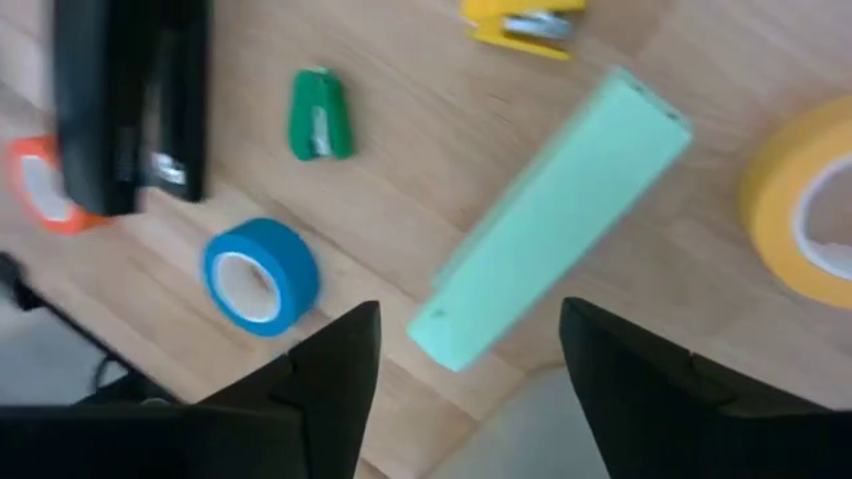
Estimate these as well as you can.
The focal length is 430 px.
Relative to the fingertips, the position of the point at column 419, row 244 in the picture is higher.
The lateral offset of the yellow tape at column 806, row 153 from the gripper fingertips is 10 centimeters to the right.
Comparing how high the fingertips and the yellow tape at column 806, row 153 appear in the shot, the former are lower.
